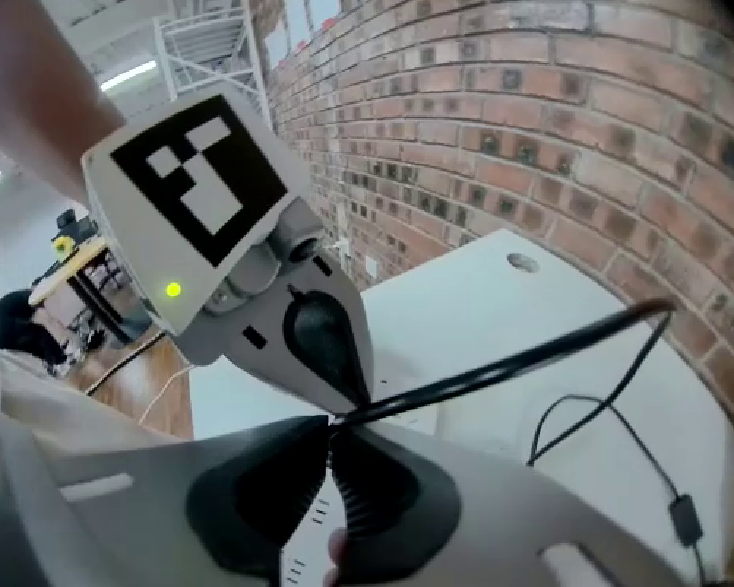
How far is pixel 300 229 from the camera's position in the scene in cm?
10.5

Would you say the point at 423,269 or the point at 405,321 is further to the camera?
the point at 423,269

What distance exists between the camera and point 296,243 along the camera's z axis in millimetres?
105

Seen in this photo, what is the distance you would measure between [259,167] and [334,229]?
1.150m

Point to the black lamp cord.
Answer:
(527,361)

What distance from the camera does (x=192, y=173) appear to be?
0.208 ft

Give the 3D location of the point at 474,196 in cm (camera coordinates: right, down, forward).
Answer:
(24.2, -21.5, 45.9)

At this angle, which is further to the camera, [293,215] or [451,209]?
[451,209]

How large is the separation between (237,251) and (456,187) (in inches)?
21.13

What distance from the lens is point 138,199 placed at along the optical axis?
0.156ft

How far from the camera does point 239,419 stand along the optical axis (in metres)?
0.167

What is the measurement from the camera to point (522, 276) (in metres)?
0.315

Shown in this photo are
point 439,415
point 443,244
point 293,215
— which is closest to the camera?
point 293,215

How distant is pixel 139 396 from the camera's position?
37.53 inches

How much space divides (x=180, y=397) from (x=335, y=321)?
1.540 metres

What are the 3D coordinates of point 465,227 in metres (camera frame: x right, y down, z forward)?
(0.240, -0.161, 0.515)

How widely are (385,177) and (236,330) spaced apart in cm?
70.9

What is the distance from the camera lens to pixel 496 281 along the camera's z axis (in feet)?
1.011
